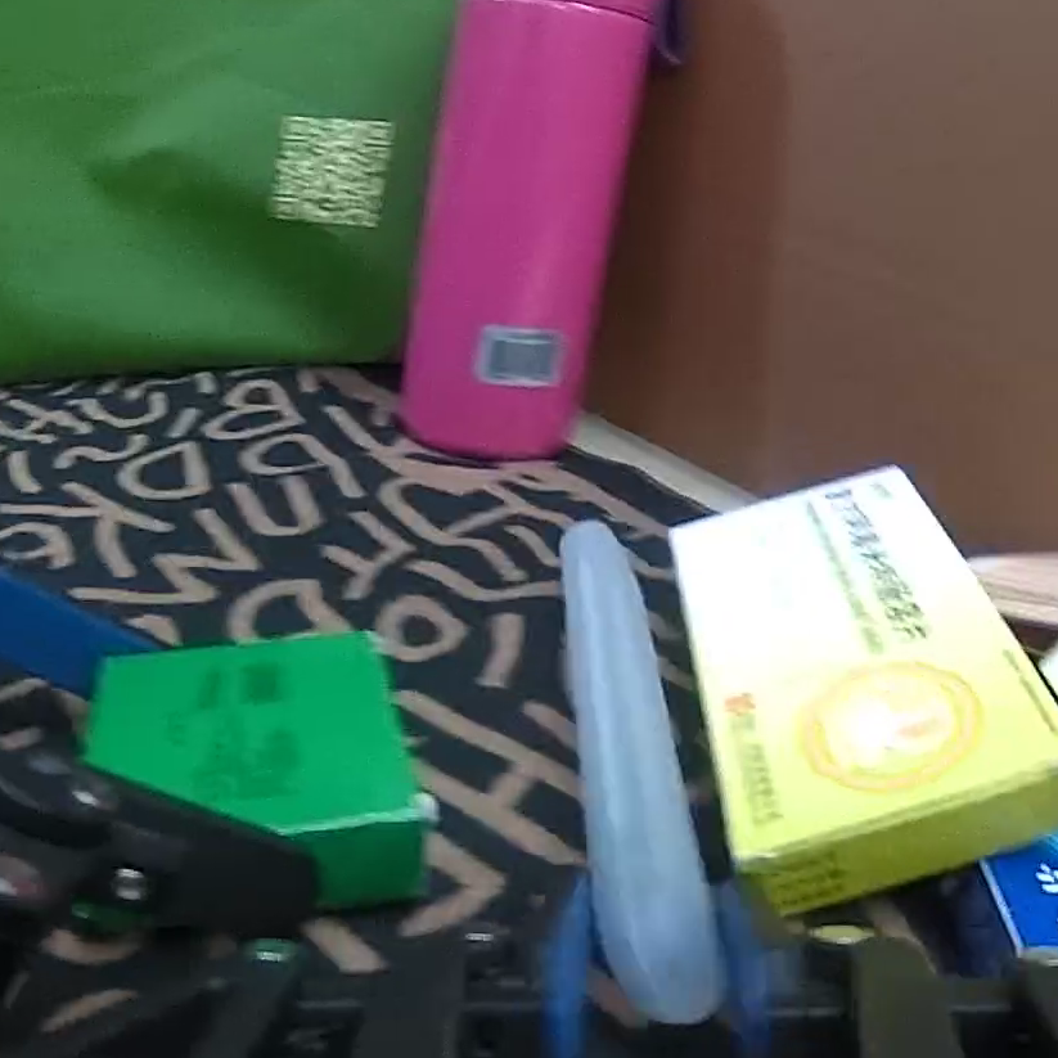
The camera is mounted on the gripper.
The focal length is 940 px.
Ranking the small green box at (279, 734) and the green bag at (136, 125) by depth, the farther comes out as the green bag.
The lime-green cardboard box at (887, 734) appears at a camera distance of 17.3 centimetres.
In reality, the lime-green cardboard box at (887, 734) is 6.5 centimetres wide.
